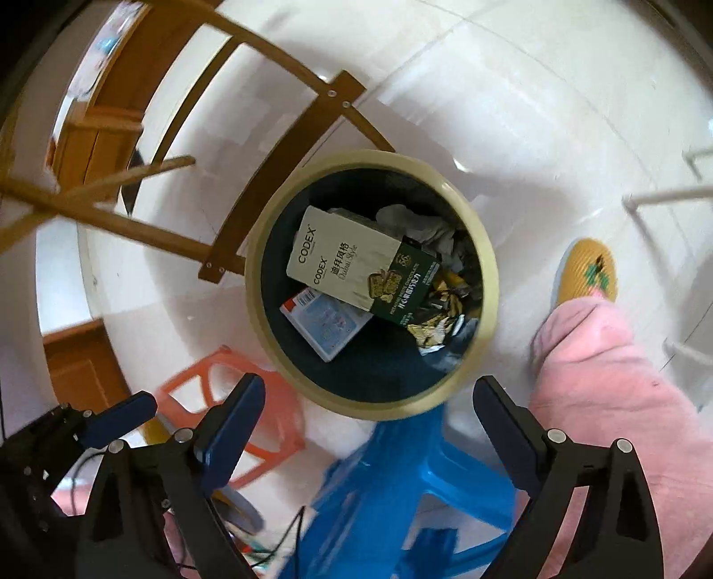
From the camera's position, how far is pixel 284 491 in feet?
2.548

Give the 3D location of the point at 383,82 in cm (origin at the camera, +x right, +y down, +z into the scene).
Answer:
(2.9, -44.6, 41.2)

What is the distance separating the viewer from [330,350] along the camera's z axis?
30.5 centimetres

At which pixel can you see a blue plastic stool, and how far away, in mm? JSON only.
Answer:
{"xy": [401, 490], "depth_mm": 296}

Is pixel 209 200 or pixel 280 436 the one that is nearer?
pixel 280 436

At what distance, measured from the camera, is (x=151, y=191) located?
80.7cm

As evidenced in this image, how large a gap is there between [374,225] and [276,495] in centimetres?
102.3

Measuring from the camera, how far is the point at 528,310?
400 millimetres

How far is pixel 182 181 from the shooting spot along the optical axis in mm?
729

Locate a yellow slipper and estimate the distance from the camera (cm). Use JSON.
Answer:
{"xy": [588, 272], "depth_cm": 30.2}

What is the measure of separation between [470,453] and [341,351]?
371 mm

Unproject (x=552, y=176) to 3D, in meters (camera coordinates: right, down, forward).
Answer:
(0.306, -0.213, 0.339)

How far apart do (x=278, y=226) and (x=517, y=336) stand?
403mm

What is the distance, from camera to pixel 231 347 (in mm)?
723

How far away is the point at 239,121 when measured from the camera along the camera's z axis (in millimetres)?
591

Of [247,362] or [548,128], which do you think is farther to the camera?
[247,362]

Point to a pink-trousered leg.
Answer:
[602,379]

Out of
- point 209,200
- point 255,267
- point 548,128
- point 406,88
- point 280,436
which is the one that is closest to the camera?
point 255,267

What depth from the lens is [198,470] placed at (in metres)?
0.062
